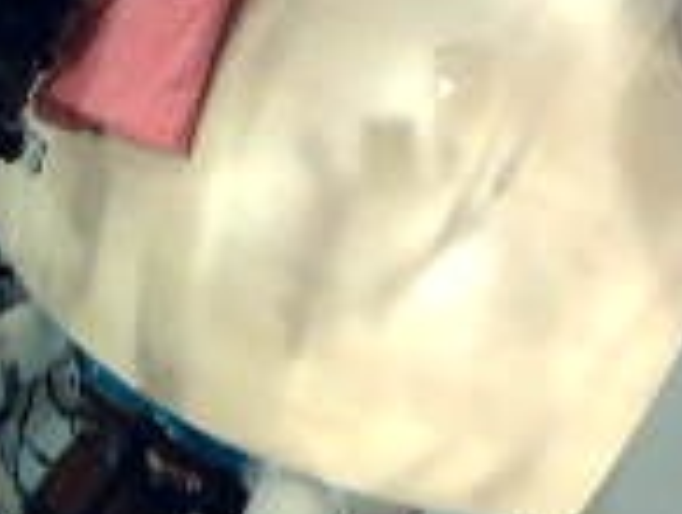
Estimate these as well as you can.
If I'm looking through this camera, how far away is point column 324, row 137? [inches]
11.7in
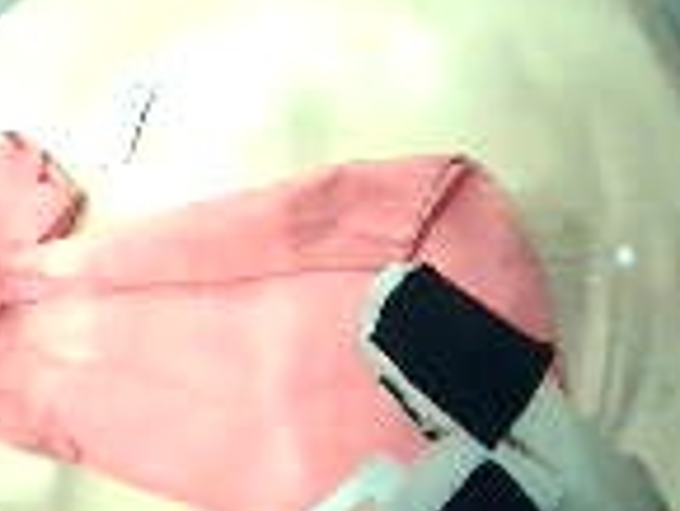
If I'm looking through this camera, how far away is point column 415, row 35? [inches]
8.6in
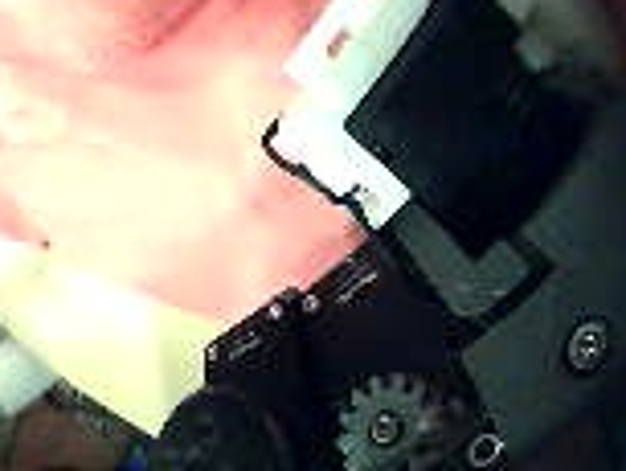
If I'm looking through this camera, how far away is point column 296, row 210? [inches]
5.4in
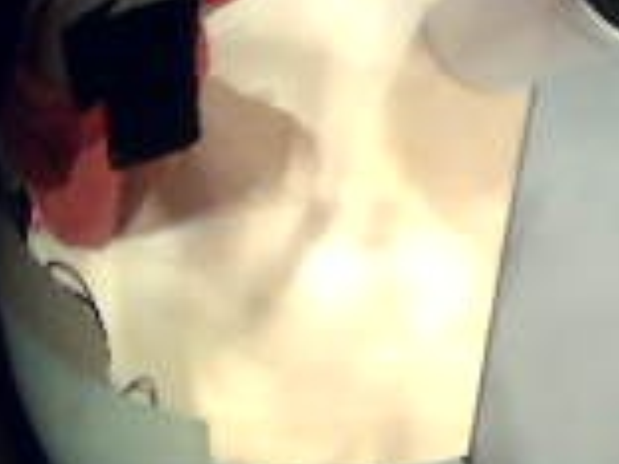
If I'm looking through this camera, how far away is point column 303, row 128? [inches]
13.2in
